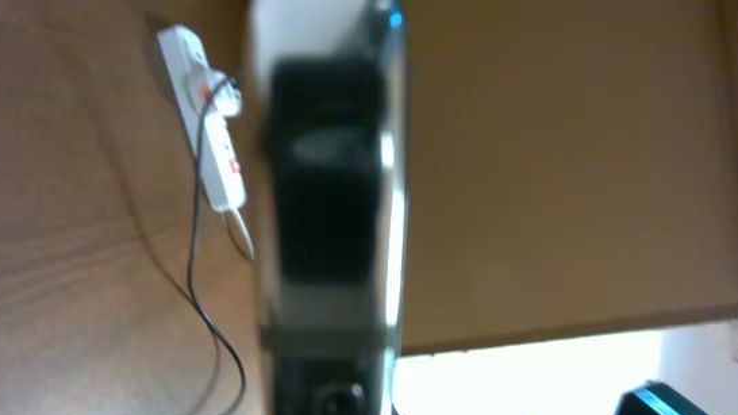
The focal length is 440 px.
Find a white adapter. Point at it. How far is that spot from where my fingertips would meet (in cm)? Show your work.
Where the fingertips would meet: pixel (344, 399), depth ≈ 9.5 cm
White adapter: pixel (195, 79), depth ≈ 47.4 cm
Ahead = object depth − fingertip depth = 47.4 − 9.5 = 37.9 cm
Right of the fingertips ≈ -16.5 cm
Down from the fingertips ≈ -21.3 cm
Total distance = √(ahead² + right² + down²) = √(37.9² + (-16.5)² + (-21.3)²) = 46.5 cm
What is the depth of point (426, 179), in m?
0.860
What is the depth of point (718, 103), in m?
0.728
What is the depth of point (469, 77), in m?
0.802
